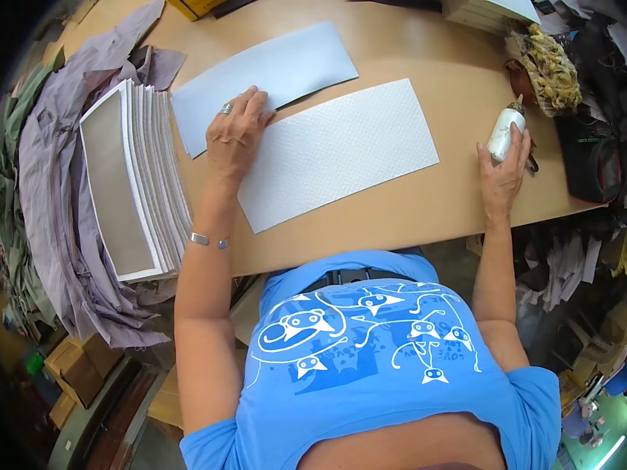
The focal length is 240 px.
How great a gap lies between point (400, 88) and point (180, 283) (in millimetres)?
380

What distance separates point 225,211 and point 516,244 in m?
0.96

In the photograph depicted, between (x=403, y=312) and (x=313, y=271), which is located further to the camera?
(x=313, y=271)

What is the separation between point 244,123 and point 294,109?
0.08m

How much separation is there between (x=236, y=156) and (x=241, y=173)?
0.03 metres

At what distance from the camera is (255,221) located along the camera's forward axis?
33.9 centimetres

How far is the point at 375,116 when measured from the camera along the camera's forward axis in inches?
11.23

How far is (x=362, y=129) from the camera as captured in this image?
0.29m

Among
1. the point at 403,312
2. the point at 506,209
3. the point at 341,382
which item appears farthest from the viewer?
the point at 506,209

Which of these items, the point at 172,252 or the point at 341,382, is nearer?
the point at 341,382

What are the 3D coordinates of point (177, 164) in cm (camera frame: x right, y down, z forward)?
(-20.6, -10.7, 30.8)

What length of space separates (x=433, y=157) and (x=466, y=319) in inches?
8.70

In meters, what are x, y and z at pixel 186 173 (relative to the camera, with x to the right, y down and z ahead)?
(-0.202, -0.098, 0.333)

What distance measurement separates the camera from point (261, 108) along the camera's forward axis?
25.0 centimetres

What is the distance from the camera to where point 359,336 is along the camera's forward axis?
18.7 cm

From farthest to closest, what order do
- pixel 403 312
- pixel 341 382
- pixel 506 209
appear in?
pixel 506 209
pixel 403 312
pixel 341 382

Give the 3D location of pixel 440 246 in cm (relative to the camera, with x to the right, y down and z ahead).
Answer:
(66.8, 5.7, 114.0)

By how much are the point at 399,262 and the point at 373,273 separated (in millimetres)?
47

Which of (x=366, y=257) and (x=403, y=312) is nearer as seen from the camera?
(x=403, y=312)

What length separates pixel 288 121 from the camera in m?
0.29

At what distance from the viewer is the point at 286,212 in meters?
0.33

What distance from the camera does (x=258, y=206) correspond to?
334 millimetres

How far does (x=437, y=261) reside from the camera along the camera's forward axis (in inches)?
45.51
